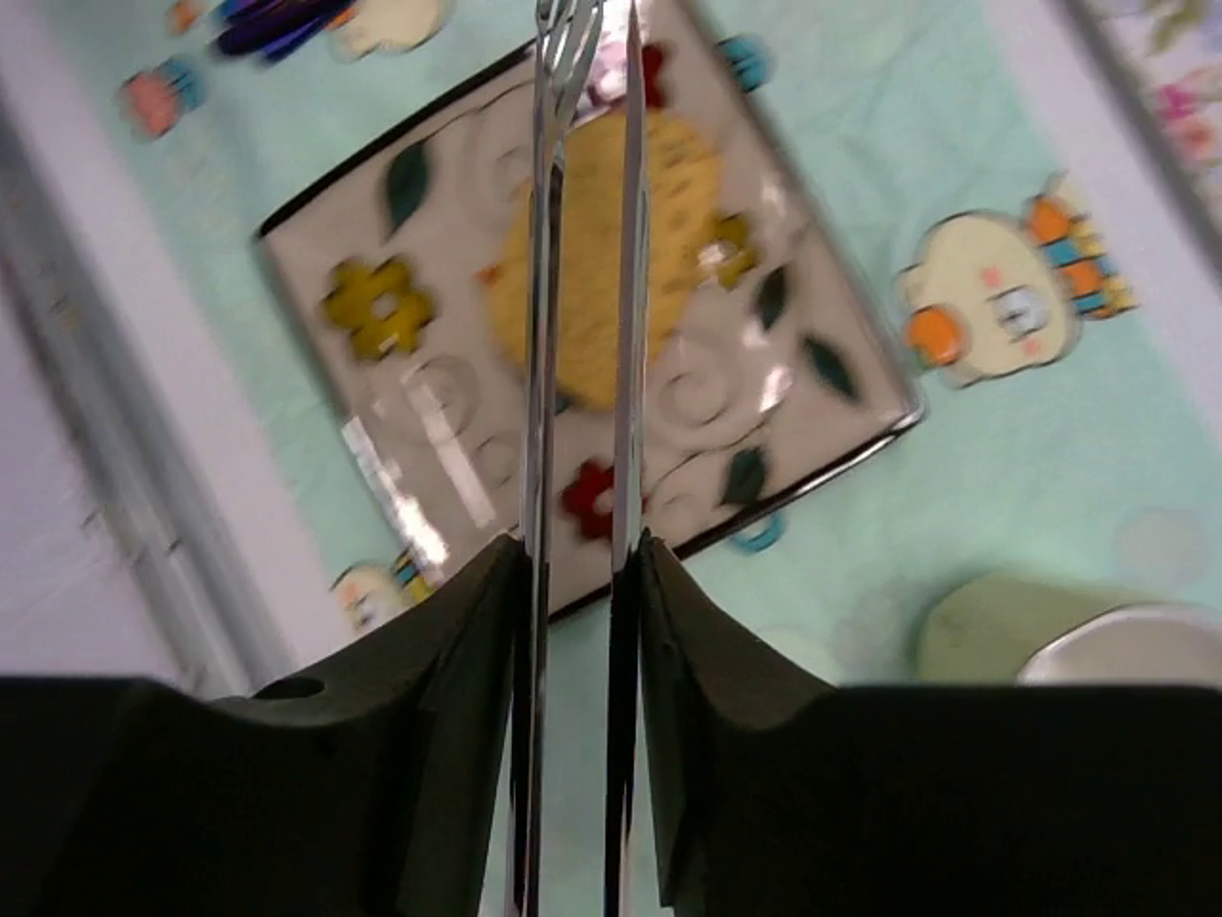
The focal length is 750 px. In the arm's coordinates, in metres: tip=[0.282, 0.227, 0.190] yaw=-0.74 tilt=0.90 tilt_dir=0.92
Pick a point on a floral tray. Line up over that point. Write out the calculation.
Floral tray: at (778, 386)
Spot straight below the gripper: (638, 514)
Offset right in the image ~ 0.055 m
Offset up in the image ~ 0.052 m
Image right, in the arm's axes = (cos(yaw), sin(yaw)) = (cos(-0.74), sin(-0.74)) = (0.738, -0.674)
Image up, in the arm's axes = (-sin(yaw), cos(yaw)) = (0.674, 0.738)
Move = offset right * image right + offset up * image up = 0.055 * (0.738, -0.674) + 0.052 * (0.674, 0.738) = (0.076, 0.001) m
New position = tip + move = (0.282, 0.227) + (0.076, 0.001) = (0.358, 0.228) m
Length of the move = sqrt(0.076**2 + 0.001**2) = 0.076 m
Lined up already (within 0.02 m)? 0.076 >= 0.02, so no
